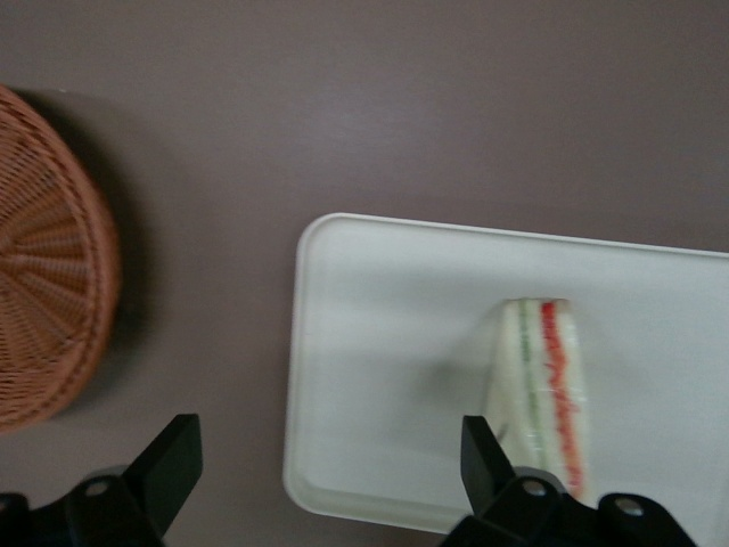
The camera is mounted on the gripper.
- Determine the vertical component, in the gripper camera image, of the basket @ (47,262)'s offset from the gripper's pointing line. I need it in cm. Reply in plain English.
- In the gripper frame, the vertical correction needed to align with the basket is 3.1 centimetres up.
- Side offset from my fingertips to the sandwich? I need it in cm. Reply in plain English.
- To line the gripper up with the sandwich, it needs to move 13.4 centimetres to the right.
- How far is the tray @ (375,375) from where the fingertips are? I need it in cm. Reply in plain English.
- The straight-line distance between the gripper tips and the tray is 21.1 centimetres.
- Does the basket lie on the left-hand or right-hand side of the gripper? Reply in plain English.
- The basket is positioned to the gripper's left.
